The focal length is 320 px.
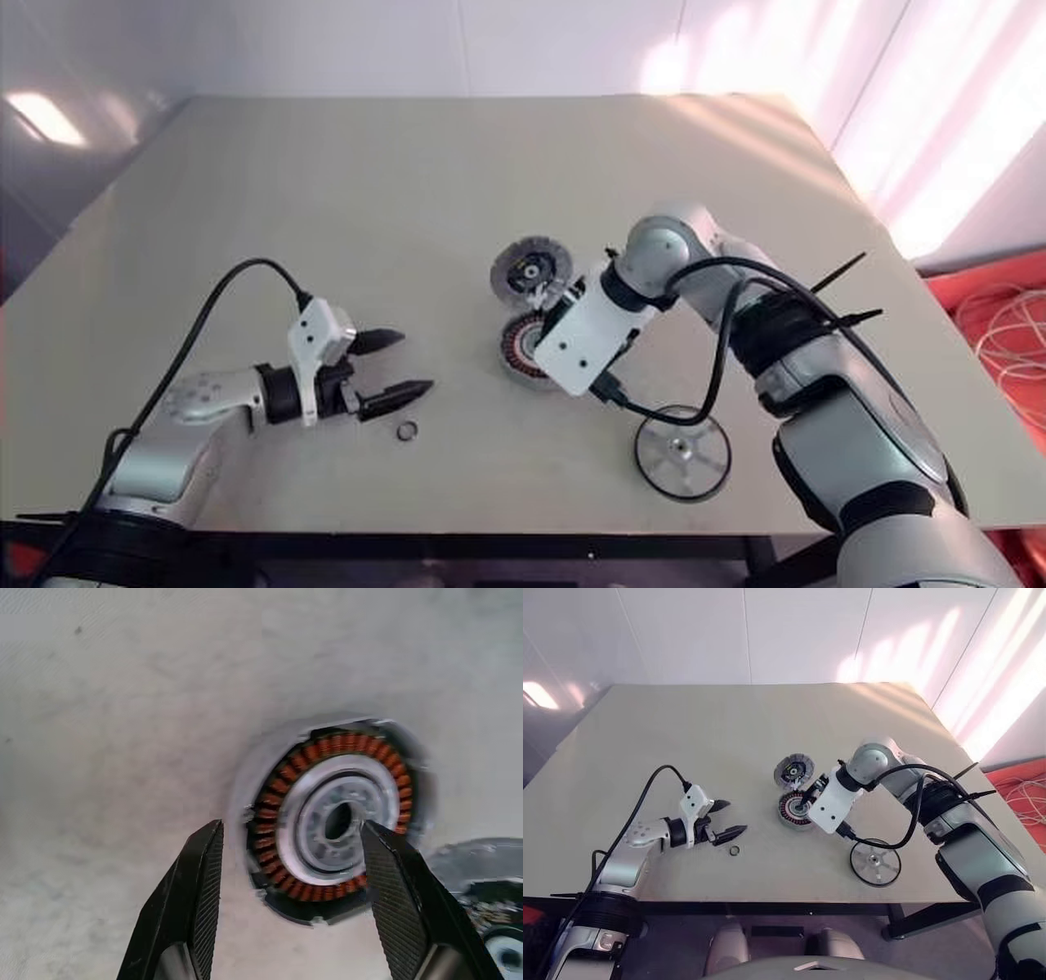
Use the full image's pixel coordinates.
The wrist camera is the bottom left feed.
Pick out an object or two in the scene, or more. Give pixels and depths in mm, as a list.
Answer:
- housing (330, 819): 135 mm

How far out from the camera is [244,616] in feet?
0.396

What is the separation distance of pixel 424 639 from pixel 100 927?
190 millimetres

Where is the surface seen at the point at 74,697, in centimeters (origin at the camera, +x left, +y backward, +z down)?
(6.2, -10.6, -2.9)

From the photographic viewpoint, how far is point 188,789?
12.8 centimetres

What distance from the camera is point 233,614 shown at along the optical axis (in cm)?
11.9

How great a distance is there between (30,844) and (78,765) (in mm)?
33

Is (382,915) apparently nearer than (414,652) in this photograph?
Yes

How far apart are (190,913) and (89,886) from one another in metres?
0.077

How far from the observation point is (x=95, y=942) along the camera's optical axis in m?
0.129

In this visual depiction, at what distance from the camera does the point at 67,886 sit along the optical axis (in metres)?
0.120

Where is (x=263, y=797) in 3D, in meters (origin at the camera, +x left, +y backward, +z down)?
(-0.001, -0.123, 0.005)

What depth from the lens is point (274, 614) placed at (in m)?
0.125

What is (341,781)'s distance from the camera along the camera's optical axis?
0.419 ft

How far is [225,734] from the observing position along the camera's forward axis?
0.128m

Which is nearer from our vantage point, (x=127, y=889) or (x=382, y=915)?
(x=382, y=915)

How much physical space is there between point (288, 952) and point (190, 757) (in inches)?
4.10
